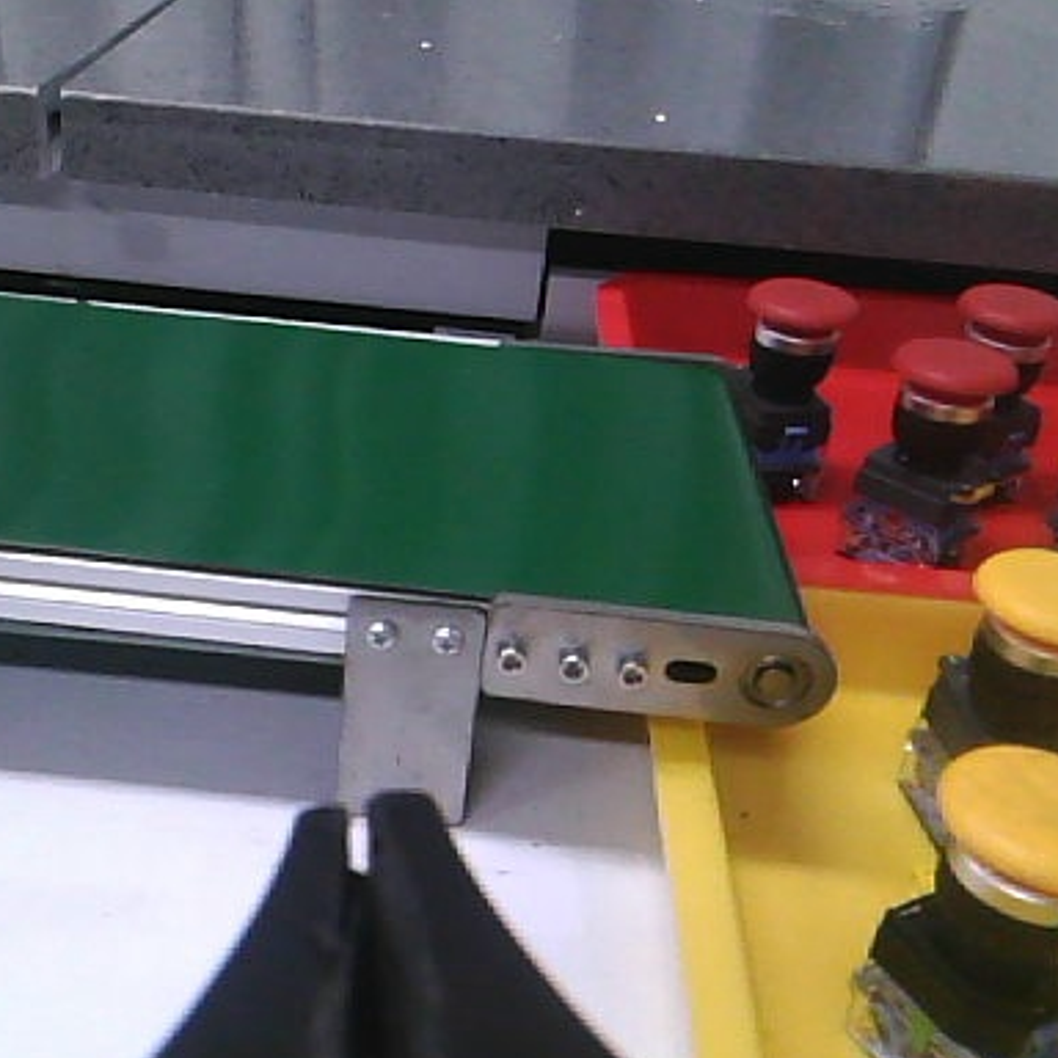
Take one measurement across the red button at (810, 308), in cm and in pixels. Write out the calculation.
Real span ≈ 3.6 cm
Endpoints: (750, 308), (858, 308)
Apparent span = 858 - 750 = 108 px
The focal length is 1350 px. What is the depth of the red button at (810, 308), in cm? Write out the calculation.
Depth = focal length * real span / apparent span = 1350 * 3.6 / 108 = 45.0 cm
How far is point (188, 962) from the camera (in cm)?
31.3
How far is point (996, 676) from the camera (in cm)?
33.1
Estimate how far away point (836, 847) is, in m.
0.353
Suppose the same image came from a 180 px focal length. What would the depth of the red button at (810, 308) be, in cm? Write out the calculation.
Depth = focal length * real span / apparent span = 180 * 3.6 / 108 = 6.0 cm
